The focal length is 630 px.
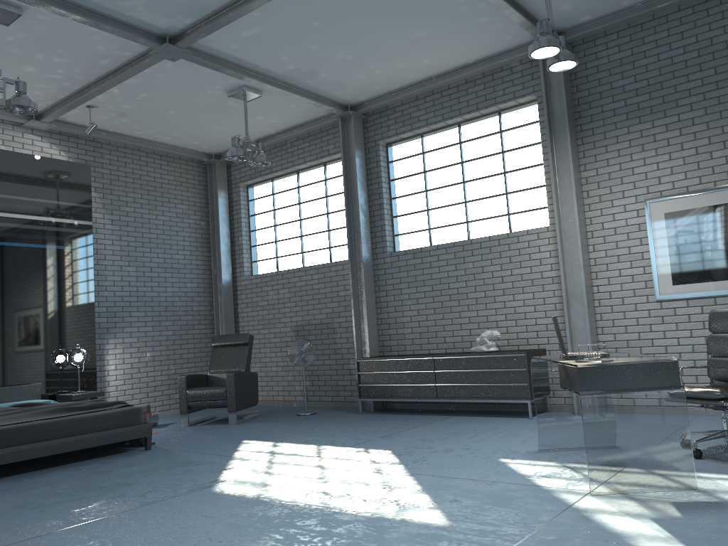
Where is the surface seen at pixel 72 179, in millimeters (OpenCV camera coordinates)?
(-3824, -1228, 8281)

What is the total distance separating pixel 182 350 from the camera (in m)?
9.48

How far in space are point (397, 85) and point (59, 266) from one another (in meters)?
4.84

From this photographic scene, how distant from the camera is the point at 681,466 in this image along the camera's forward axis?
3.47 m

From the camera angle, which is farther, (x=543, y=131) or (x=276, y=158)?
(x=276, y=158)

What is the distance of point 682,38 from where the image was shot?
612 centimetres

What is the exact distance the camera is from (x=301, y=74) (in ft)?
23.8

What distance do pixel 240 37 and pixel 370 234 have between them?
3108 mm

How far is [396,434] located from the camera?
6056 mm

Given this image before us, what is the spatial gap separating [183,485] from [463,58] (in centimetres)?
535

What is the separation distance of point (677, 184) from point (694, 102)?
0.79m

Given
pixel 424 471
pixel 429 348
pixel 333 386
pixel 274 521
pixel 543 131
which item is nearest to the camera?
pixel 274 521

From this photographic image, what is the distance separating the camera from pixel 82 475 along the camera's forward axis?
5102 mm

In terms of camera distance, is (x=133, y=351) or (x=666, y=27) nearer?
(x=666, y=27)

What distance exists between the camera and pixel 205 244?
1005 centimetres

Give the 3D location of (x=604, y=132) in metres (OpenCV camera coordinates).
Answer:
(2.50, -1.46, 6.55)

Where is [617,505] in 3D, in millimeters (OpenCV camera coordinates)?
(1317, 1206, 3277)

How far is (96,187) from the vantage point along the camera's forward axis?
8.69m

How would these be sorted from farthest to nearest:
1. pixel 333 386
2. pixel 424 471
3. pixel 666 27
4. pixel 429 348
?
pixel 333 386, pixel 429 348, pixel 666 27, pixel 424 471

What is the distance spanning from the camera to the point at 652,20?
20.7 ft

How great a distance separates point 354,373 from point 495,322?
2218 millimetres

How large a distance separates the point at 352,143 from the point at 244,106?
4.85 ft

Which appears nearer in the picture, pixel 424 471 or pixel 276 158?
pixel 424 471
